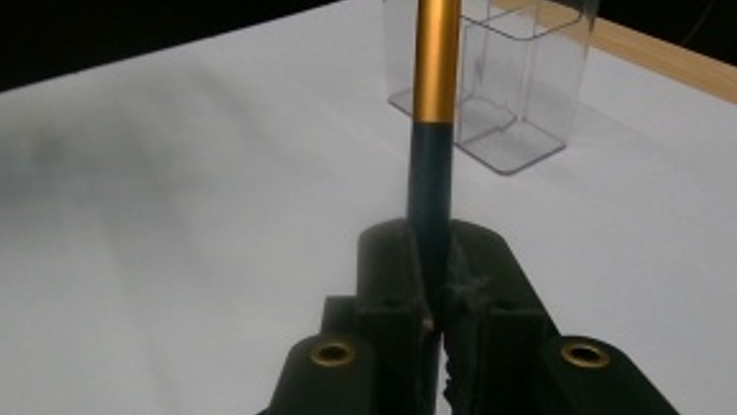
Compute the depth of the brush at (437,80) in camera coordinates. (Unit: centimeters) The brush at (437,80) sits 8.0 cm from the camera.
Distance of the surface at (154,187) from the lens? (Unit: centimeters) The z-distance from the camera to the surface at (154,187) is 35.2 cm.
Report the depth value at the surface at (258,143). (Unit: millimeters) The distance between the lens and the surface at (258,143) is 383 mm.
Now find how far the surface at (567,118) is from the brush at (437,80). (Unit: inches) From the brush at (437,80) to the surface at (567,118) it is 11.2 in.
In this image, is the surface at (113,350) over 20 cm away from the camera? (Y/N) Y.
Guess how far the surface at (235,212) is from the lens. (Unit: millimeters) The camera is separated from the surface at (235,212) by 327 mm.
